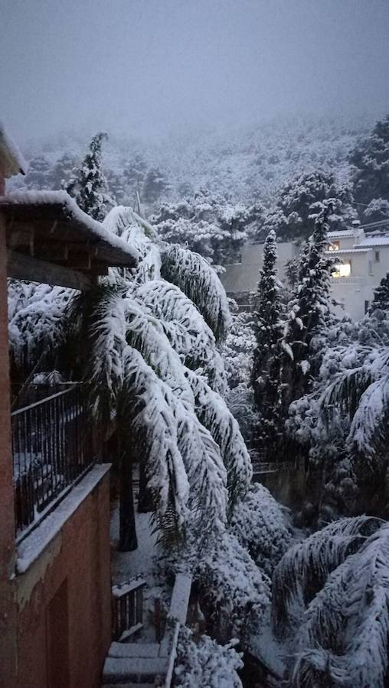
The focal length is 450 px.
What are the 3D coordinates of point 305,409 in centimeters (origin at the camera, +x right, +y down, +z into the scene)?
(329, 195, 1346)

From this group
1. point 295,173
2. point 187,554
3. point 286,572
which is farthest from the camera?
point 295,173

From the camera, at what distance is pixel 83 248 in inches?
138

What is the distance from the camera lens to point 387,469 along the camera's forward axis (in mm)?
7289

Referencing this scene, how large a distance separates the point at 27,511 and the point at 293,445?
42.7 feet

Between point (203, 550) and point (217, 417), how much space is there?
271 cm

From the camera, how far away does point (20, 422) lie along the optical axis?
315 centimetres

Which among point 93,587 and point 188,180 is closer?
point 93,587

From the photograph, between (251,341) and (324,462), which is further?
(251,341)

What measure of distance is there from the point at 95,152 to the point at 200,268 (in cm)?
907

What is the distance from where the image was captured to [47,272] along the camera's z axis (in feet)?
12.9

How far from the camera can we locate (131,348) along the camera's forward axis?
447 cm

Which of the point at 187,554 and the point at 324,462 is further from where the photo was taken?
the point at 324,462

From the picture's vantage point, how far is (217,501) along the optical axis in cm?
458

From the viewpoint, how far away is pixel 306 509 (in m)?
13.2

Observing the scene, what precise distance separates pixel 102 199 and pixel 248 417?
8750 millimetres

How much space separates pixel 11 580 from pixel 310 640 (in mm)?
3465

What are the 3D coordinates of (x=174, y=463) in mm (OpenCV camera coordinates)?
(-186, 1101, 4160)

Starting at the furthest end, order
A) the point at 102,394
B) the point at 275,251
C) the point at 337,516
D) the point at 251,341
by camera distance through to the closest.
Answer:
the point at 251,341
the point at 275,251
the point at 337,516
the point at 102,394

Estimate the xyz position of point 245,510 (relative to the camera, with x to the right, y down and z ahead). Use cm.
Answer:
(105, 342, 930)

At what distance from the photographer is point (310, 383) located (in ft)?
49.0

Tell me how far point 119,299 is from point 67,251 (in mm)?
1227

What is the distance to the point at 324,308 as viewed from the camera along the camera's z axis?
1509cm
